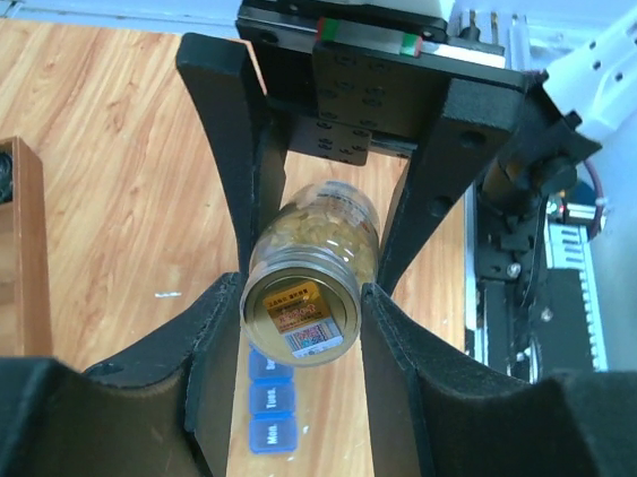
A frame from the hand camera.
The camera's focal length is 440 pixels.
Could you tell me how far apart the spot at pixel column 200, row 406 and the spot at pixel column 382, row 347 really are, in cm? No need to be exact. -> Looks like 4 cm.
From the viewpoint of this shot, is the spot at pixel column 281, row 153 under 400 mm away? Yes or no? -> Yes
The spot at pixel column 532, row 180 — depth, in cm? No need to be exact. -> 38 cm, roughly.
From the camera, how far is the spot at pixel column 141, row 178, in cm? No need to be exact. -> Roughly 50 cm.
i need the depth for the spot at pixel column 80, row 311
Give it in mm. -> The camera is 435 mm from the spot at pixel column 80, row 311.
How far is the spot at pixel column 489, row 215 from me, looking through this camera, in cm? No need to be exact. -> The spot at pixel column 489, row 215 sits about 47 cm away.
